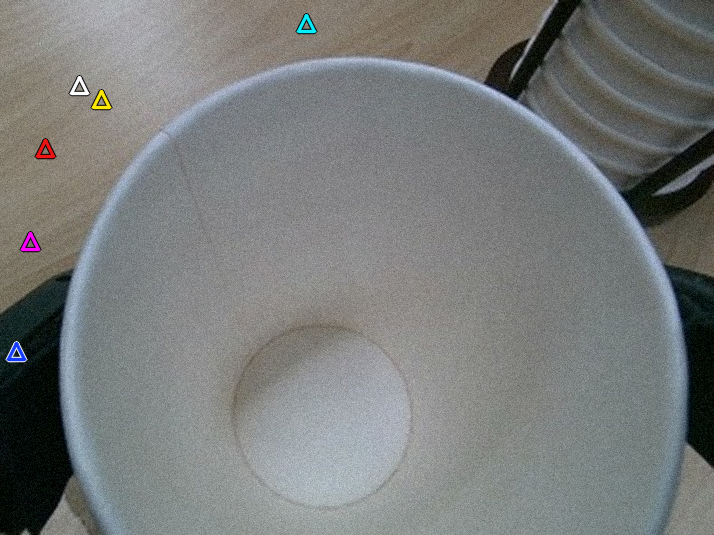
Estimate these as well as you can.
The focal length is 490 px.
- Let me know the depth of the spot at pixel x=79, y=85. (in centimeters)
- It's 21.1 centimeters away.
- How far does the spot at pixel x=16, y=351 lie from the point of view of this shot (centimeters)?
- 5.8 centimeters from the camera.
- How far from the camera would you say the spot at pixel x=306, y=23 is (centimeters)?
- Roughly 24.6 centimeters.
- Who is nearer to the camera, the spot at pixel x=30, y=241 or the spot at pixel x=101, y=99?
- Pretty sure it's the spot at pixel x=30, y=241.
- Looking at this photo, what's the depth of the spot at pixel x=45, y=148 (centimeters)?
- Close to 19.5 centimeters.
